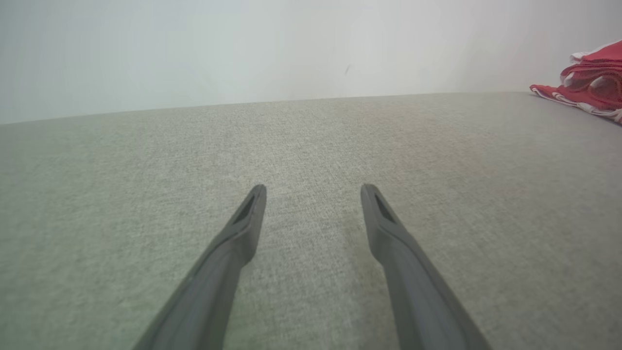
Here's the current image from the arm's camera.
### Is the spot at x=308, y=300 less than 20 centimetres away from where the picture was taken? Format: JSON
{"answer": true}

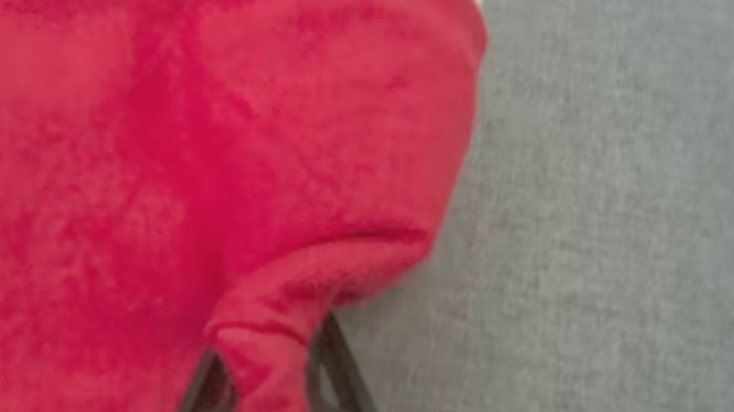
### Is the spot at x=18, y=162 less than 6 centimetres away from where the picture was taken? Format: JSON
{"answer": false}

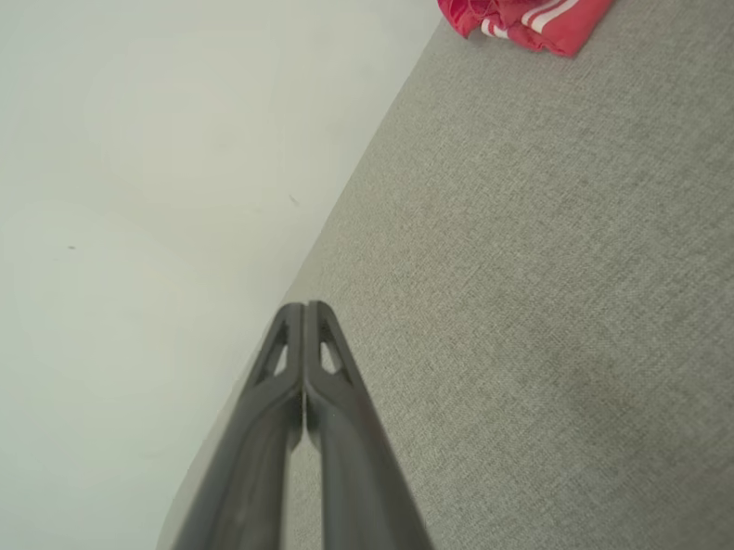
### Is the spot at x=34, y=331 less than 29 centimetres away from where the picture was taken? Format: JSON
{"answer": false}

